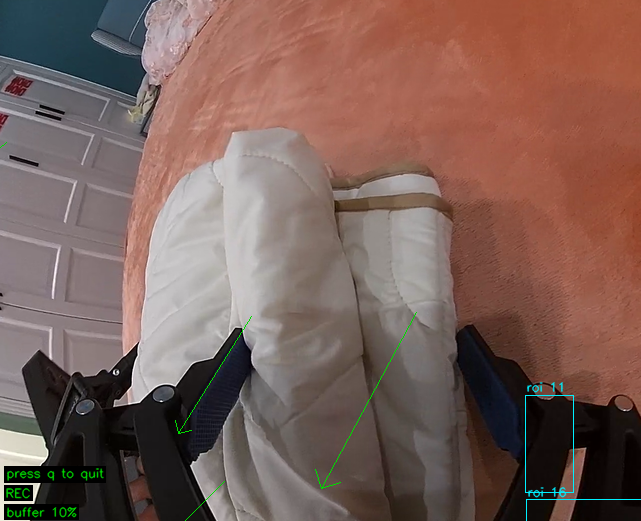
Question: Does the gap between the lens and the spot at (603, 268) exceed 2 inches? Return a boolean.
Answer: true

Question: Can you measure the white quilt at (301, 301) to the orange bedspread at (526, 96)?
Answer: They're about 5.2 inches apart.

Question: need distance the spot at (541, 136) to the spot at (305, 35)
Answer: Close to 10.6 inches.

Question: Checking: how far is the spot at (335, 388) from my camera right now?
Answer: 3.9 inches or so.

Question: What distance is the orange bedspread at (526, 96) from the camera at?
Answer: It's 4.0 inches away.

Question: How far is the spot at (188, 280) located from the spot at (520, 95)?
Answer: ~7.1 inches

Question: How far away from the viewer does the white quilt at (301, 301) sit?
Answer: About 4.1 inches from the camera.

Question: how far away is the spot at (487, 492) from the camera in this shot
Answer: 3.4 inches, roughly.

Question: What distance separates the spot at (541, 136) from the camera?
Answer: Close to 3.8 inches.

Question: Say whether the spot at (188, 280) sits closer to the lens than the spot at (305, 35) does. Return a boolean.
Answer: true

